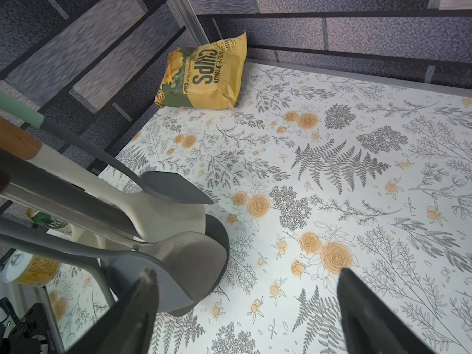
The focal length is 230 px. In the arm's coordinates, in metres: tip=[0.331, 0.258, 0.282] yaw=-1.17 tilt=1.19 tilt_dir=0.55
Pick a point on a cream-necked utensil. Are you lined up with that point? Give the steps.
Cream-necked utensil: at (160, 219)
Spot straight below the gripper: (320, 332)
Error right in the image ≈ -0.153 m
Error up in the image ≈ 0.096 m
Image right, in the arm's axes = (cos(yaw), sin(yaw)) = (cos(-1.17), sin(-1.17)) = (0.390, -0.921)
Image up, in the arm's axes = (-sin(yaw), cos(yaw)) = (0.921, 0.390)
Move = error right × image right + error up × image up = -0.153 × (0.390, -0.921) + 0.096 × (0.921, 0.390) = (0.029, 0.178) m
Target = tip + move = (0.331, 0.258) + (0.029, 0.178) = (0.360, 0.436) m
Length of the move = √(0.029² + 0.178²) = 0.180 m
Lined up (within 0.02 m)? 0.180 ≥ 0.02, so no
